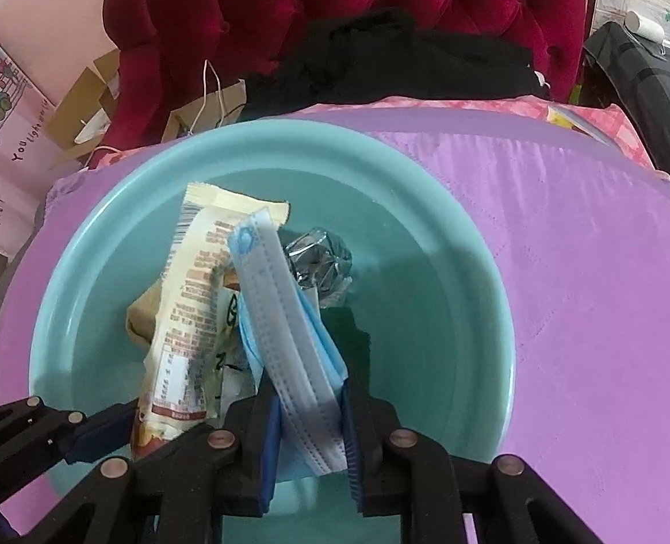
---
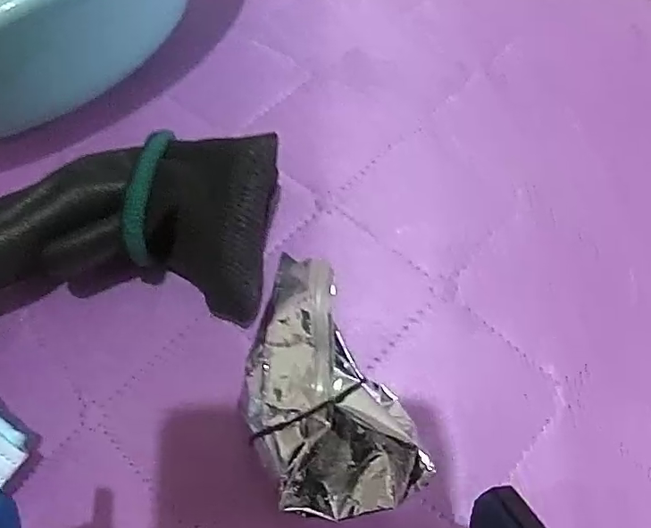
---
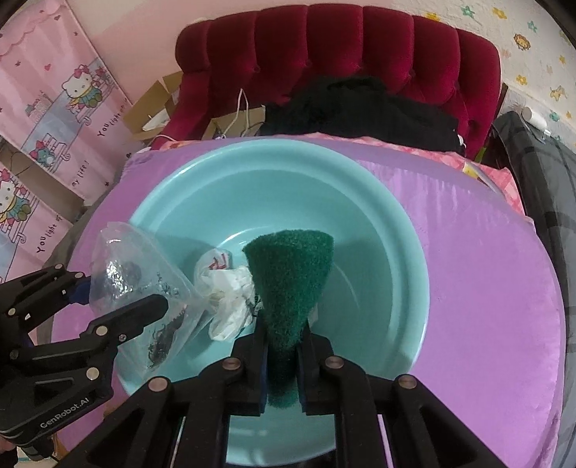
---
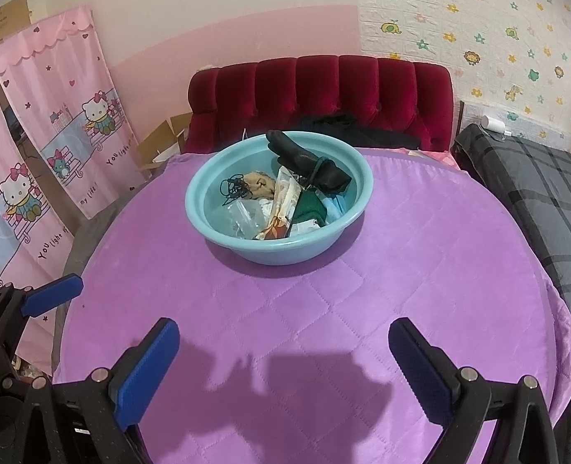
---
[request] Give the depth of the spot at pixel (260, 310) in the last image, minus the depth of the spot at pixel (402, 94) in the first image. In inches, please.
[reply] -9.8 inches
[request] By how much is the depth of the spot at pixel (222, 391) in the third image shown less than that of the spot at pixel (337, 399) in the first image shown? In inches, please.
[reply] 1.6 inches
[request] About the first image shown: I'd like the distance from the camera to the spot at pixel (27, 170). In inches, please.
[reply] 34.6 inches
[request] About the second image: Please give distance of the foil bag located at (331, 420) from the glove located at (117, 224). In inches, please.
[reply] 3.7 inches
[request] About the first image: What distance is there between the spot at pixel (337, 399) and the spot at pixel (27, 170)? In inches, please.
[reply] 55.5 inches
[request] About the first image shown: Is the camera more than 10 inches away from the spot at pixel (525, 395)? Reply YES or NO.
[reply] NO
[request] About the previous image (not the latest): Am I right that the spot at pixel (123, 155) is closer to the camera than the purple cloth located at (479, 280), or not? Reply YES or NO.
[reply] NO
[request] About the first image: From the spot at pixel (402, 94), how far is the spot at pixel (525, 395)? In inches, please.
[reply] 21.4 inches
